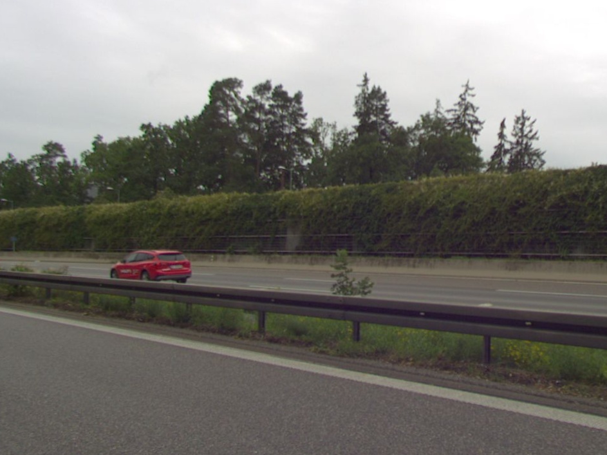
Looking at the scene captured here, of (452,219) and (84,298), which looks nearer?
(84,298)

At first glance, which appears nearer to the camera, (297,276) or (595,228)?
(595,228)

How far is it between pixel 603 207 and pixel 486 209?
19.9ft

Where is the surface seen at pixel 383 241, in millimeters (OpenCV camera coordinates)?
(4581, 753, 35850)

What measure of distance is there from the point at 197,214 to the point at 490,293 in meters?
30.5

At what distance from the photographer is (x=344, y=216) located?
38.2 m

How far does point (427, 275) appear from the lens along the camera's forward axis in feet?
102

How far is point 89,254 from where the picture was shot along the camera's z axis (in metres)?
62.7

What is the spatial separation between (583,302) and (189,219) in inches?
1413

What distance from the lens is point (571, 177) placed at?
90.2 ft

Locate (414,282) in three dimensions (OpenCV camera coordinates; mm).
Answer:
(5281, 2535, 29976)

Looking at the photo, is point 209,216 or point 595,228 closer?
point 595,228

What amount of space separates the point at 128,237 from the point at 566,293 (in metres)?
43.1

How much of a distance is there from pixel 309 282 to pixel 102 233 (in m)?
34.0

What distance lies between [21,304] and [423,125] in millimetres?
63397

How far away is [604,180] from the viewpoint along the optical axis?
86.3 ft

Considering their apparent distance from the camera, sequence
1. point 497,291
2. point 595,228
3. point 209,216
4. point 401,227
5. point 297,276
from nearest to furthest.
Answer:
1. point 497,291
2. point 595,228
3. point 401,227
4. point 297,276
5. point 209,216

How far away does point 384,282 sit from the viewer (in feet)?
100

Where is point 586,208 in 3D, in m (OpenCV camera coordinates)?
(12.30, -0.83, 26.46)

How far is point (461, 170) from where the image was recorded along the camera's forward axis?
73.0m

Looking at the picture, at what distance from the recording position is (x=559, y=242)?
27.8 m

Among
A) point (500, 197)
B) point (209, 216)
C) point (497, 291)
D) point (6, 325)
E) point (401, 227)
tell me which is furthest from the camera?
point (209, 216)

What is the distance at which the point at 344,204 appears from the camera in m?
38.2
